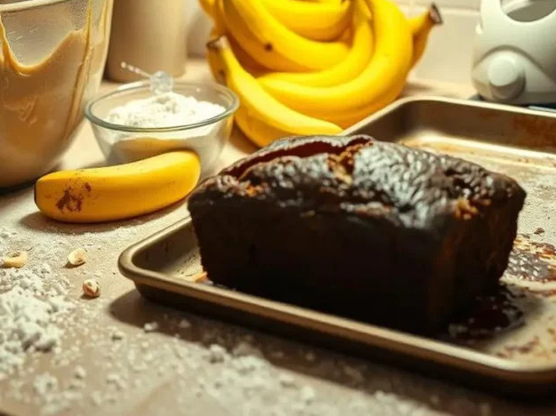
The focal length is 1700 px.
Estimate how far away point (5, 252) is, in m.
1.255
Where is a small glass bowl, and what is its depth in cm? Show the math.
Pixel: (162, 138)
Edge pixels: (92, 126), (233, 123)
Size in pixels = sqrt((233 - 92)^2 + (126 - 123)^2) = 141 px
True size ≈ 11.2 cm
Depth = focal length * true size / size in pixels = 1700 * 11.2 / 141 = 135.0 cm
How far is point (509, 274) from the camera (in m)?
1.164
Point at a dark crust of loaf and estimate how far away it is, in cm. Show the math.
Pixel: (358, 228)
Edge pixels: (191, 215), (513, 239)
Size in pixels = sqrt((513 - 191)^2 + (239 - 215)^2) = 323 px
True size ≈ 21.2 cm
Depth = focal length * true size / size in pixels = 1700 * 21.2 / 323 = 111.6 cm
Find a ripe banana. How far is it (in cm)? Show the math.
Pixel: (118, 188)
Edge pixels: (36, 203), (200, 172)
Size in pixels = sqrt((200 - 36)^2 + (203 - 172)^2) = 167 px
True size ≈ 12.7 cm
Depth = focal length * true size / size in pixels = 1700 * 12.7 / 167 = 129.3 cm
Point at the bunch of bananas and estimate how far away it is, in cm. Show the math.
Pixel: (307, 44)
Edge pixels: (199, 3), (408, 70)
Size in pixels = sqrt((408 - 199)^2 + (70 - 3)^2) = 219 px
True size ≈ 19.3 cm
Depth = focal length * true size / size in pixels = 1700 * 19.3 / 219 = 149.8 cm
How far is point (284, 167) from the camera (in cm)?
113.6
